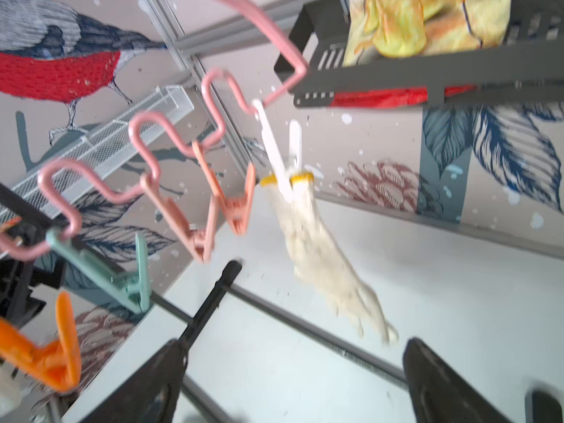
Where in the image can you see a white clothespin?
[276,160]

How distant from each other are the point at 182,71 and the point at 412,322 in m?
0.741

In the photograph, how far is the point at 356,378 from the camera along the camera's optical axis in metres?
0.394

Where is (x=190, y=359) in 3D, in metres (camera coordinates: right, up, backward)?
(-0.190, -0.290, -0.524)

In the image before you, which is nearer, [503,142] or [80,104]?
[503,142]

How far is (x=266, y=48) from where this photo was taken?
1.685 ft

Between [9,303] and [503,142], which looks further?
[503,142]

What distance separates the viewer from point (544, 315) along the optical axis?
351 millimetres

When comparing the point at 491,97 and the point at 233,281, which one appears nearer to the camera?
the point at 491,97

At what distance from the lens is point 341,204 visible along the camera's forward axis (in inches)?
25.38

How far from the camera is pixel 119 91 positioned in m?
0.565

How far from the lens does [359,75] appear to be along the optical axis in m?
0.257

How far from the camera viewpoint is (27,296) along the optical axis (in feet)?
0.782

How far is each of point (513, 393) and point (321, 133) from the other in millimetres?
538

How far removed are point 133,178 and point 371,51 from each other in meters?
0.604

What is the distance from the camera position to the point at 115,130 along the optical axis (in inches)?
21.05

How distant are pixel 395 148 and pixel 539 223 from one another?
0.917 feet

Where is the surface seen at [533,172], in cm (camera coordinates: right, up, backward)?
(41.6, 5.9, -38.2)
